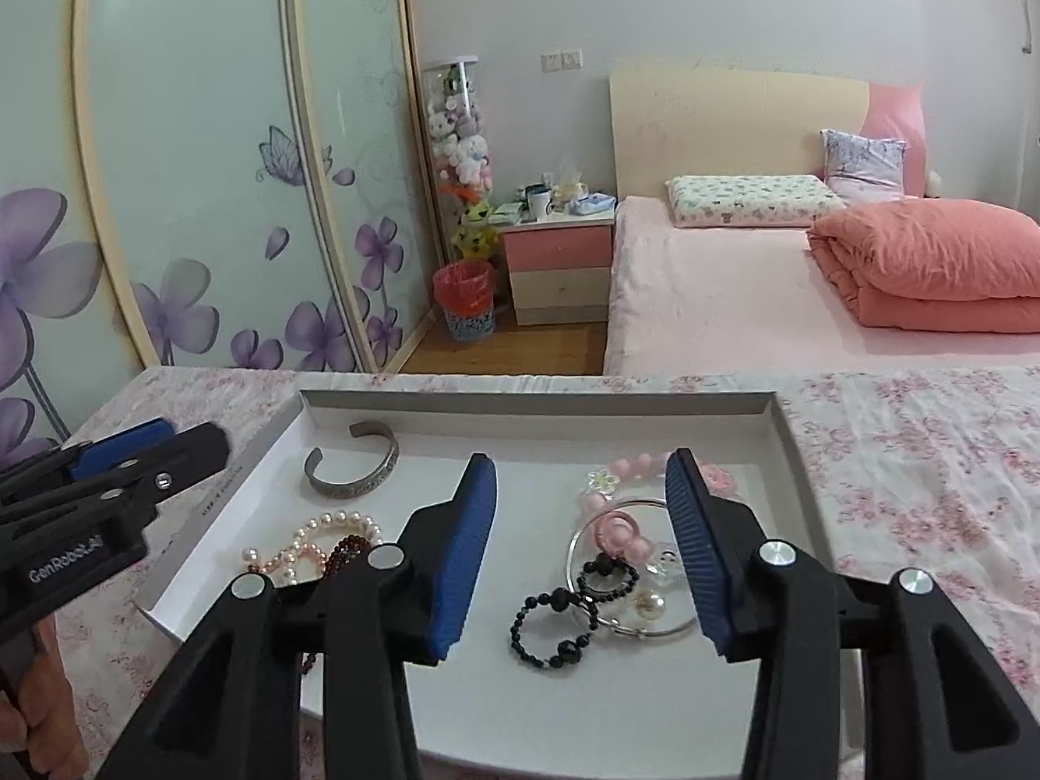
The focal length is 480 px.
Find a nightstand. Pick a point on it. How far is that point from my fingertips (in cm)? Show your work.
Where the fingertips would meet: at (585, 474), depth ≈ 12.9 cm
Nightstand: at (558, 259), depth ≈ 191.7 cm
Ahead = object depth - fingertip depth = 191.7 - 12.9 = 178.8 cm
Right of the fingertips ≈ -9.2 cm
Down from the fingertips ≈ -36.7 cm
Total distance = √(ahead² + right² + down²) = √(178.8² + (-9.2)² + (-36.7)²) = 182.8 cm
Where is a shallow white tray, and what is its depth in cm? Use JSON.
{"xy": [641, 710], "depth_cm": 14.5}
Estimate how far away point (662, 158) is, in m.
1.94
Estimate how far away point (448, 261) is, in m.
2.28
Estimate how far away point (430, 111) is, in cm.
182.5
